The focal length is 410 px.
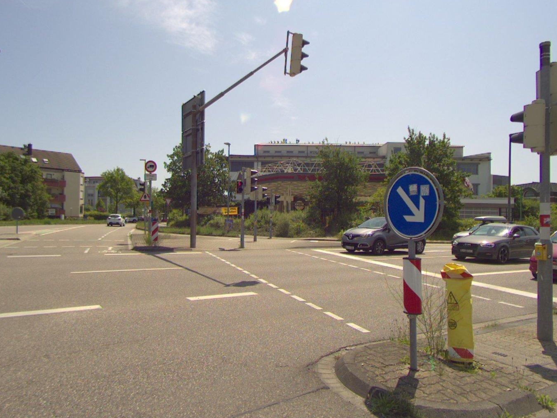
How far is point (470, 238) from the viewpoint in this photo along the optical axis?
16.0 m

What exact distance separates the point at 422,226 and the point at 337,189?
112 ft

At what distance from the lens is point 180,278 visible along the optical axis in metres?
8.69

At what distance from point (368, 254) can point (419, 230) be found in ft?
39.4

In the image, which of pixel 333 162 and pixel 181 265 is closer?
pixel 181 265

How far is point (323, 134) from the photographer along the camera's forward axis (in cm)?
3667

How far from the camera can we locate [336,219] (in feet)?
113

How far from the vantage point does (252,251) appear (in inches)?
593

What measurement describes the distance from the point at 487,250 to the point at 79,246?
15.0 metres

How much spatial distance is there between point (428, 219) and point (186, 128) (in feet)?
51.6

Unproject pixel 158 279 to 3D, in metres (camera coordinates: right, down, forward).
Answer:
(-2.57, 1.45, 8.47)

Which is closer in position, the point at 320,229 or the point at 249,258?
the point at 249,258

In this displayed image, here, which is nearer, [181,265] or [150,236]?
[181,265]

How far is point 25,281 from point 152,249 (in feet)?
26.0

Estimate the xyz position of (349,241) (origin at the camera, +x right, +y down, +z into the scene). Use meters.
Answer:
(2.98, 1.34, 17.61)

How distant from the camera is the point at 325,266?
1189 cm

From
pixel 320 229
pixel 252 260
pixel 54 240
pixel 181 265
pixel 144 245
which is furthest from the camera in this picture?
pixel 320 229

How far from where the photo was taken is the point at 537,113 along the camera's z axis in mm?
5550

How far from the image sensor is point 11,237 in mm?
16995

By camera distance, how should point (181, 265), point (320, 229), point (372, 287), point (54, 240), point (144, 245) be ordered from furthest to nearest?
point (320, 229)
point (54, 240)
point (144, 245)
point (181, 265)
point (372, 287)

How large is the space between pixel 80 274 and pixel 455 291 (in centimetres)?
737

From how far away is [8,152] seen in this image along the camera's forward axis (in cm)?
6050

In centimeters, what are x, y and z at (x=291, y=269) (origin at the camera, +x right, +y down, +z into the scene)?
(33, 154, 1073)
